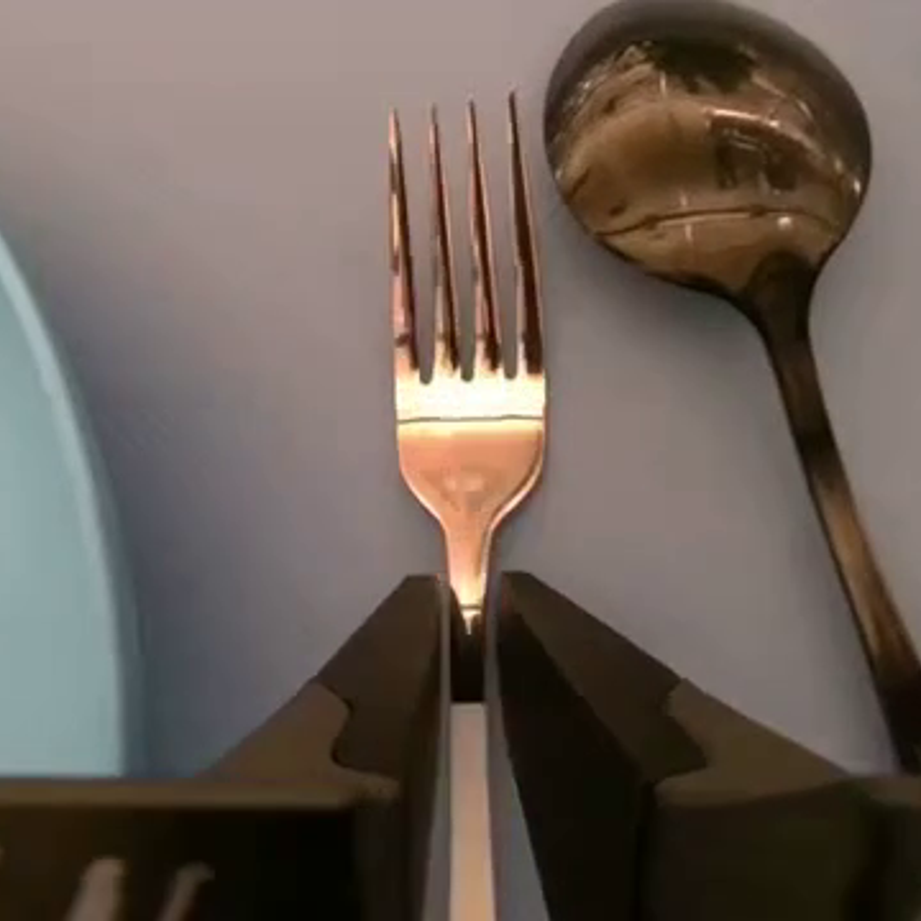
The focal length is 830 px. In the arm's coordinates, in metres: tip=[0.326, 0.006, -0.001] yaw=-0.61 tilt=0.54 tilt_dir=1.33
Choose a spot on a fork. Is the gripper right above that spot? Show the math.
Fork: at (472, 456)
Where the gripper would land: (467, 604)
Gap right in the image ≈ 0.001 m
Gap up in the image ≈ 0.020 m
Image right, in the arm's axes = (cos(yaw), sin(yaw)) = (cos(-0.61), sin(-0.61)) = (0.820, -0.573)
Image up, in the arm's axes = (-sin(yaw), cos(yaw)) = (0.573, 0.820)
Move = gap right × image right + gap up × image up = 0.001 × (0.820, -0.573) + 0.020 × (0.573, 0.820) = (0.012, 0.016) m
Target = tip + move = (0.326, 0.006) + (0.012, 0.016) = (0.338, 0.022) m
Distance to move = √(0.012² + 0.016²) = 0.02000 m
Lined up (within 0.02 m)? 0.02000 ≥ 0.02, so no
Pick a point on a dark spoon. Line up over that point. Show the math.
Dark spoon: at (712, 129)
Where the gripper would land: (467, 604)
Gap right in the image ≈ 0.034 m
Gap up in the image ≈ 0.061 m
Image right, in the arm's axes = (cos(yaw), sin(yaw)) = (cos(-0.61), sin(-0.61)) = (0.820, -0.573)
Image up, in the arm's axes = (-sin(yaw), cos(yaw)) = (0.573, 0.820)
Move = gap right × image right + gap up × image up = 0.034 × (0.820, -0.573) + 0.061 × (0.573, 0.820) = (0.063, 0.031) m
Target = tip + move = (0.326, 0.006) + (0.063, 0.031) = (0.389, 0.037) m
Distance to move = √(0.063² + 0.031²) = 0.070 m
Lined up before the move (within 0.02 m)? 0.070 ≥ 0.02, so no
